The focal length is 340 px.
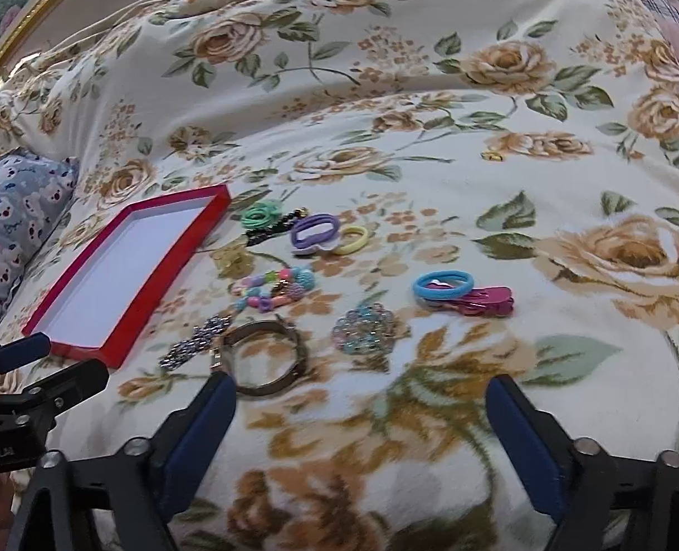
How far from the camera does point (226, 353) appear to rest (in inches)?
8.54

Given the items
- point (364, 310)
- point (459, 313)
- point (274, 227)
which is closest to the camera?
point (459, 313)

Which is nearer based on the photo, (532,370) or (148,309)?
(532,370)

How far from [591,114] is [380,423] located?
1.985 feet

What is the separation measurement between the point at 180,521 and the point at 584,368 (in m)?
0.24

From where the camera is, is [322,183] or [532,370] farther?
[322,183]

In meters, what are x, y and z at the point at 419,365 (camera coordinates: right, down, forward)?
(0.043, 0.049, 0.177)

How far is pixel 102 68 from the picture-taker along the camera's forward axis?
586 mm

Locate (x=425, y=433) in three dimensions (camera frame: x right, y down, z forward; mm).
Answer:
(41, 76, 149)

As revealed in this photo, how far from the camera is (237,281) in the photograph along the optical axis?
11.90 inches

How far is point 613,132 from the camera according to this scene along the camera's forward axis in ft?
1.26

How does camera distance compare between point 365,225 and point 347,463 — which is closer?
point 347,463

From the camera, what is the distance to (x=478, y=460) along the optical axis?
0.436 feet

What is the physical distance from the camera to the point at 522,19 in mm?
477

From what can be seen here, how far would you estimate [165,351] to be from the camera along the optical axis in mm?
251

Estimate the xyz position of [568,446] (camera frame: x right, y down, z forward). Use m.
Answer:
(0.057, 0.043, 0.064)

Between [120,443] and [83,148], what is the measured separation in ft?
2.90

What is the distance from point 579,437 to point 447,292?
116 millimetres

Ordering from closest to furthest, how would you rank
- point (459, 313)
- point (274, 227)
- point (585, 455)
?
point (585, 455) → point (459, 313) → point (274, 227)

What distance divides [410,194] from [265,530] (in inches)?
12.48

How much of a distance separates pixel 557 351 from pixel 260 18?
768 millimetres

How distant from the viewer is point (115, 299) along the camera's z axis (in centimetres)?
33.7

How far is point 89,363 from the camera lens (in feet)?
0.46
